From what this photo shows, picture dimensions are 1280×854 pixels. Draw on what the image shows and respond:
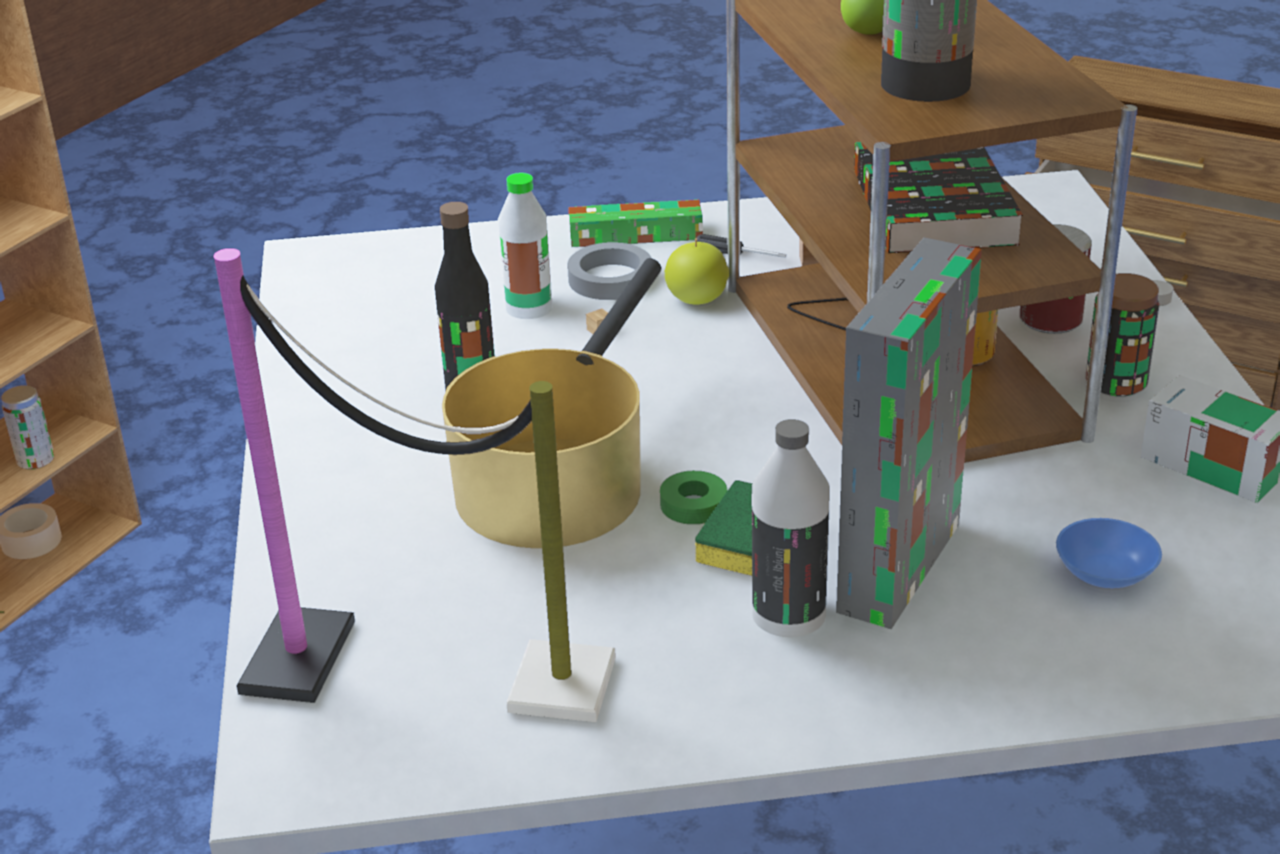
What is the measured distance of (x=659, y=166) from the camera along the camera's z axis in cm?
458.2

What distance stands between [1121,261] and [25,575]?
2.014 m

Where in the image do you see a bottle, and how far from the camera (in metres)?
(790, 537), 1.598 metres

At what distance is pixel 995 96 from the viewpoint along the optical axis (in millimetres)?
1744

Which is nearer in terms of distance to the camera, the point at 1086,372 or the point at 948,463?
the point at 948,463

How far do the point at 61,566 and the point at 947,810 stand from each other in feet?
5.354

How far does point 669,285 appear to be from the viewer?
7.112 feet

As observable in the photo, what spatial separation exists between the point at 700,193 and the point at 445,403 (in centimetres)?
271.4

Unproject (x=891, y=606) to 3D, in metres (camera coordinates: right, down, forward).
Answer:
(0.231, 0.165, 1.650)

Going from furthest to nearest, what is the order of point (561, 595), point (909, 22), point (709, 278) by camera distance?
point (709, 278)
point (909, 22)
point (561, 595)

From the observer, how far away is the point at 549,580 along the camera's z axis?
153.8 centimetres

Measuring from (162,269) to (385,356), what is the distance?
88.90 inches

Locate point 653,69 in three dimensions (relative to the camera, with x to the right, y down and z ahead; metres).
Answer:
(0.039, -1.021, 5.126)

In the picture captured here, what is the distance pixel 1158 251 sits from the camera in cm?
330.1

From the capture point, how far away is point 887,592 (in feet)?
5.394

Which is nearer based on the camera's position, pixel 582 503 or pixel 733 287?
pixel 582 503

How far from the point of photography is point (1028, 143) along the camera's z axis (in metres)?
4.629

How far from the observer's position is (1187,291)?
339.2 centimetres
